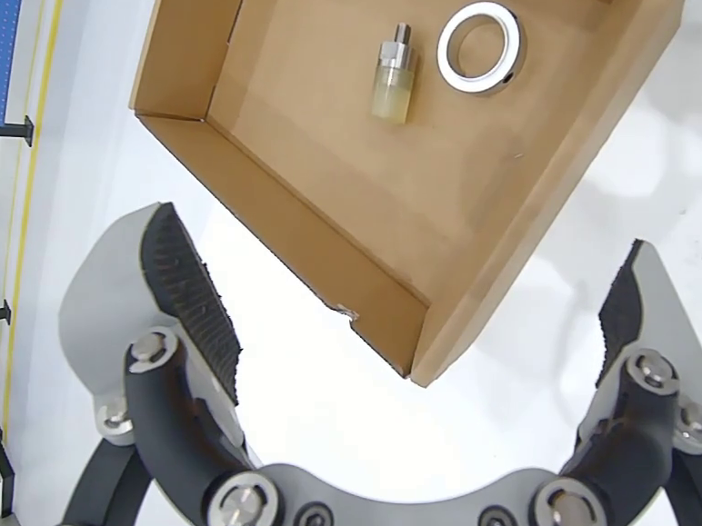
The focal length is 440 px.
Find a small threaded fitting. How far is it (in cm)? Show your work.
Position in the image: (396, 76)
Opposite edges: (387, 119), (403, 23)
Apparent size = √((403 − 387)² + (119 − 23)²) = 97 px
Physical size ≈ 6.1 cm
Depth = focal length × physical size ÷ apparent size = 440 × 6.1 ÷ 97 = 27.7 cm
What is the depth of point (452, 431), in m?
0.29
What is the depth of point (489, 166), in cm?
25.9
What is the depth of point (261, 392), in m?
0.39
